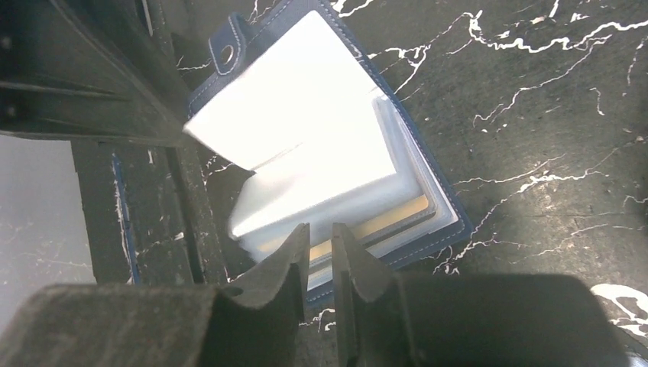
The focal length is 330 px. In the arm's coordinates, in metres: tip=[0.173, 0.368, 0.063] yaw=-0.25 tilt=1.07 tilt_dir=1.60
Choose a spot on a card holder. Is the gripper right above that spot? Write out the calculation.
Card holder: pixel (432, 225)
Where the gripper would land: (357, 228)
Gap right in the picture: about 0.044 m
Gap up in the picture: about 0.001 m
Picture right, in the arm's axes = (cos(yaw), sin(yaw)) = (cos(-0.25), sin(-0.25)) = (0.969, -0.247)
Picture up, in the arm's axes = (-sin(yaw), cos(yaw)) = (0.247, 0.969)
Move = gap right * picture right + gap up * picture up = 0.044 * (0.969, -0.247) + 0.001 * (0.247, 0.969) = (0.043, -0.010) m
Target = tip + move = (0.173, 0.368) + (0.043, -0.010) = (0.216, 0.358) m
Distance to move = sqrt(0.043^2 + (-0.010)^2) = 0.044 m
Lined up (within 0.02 m)? 0.044 >= 0.02, so no
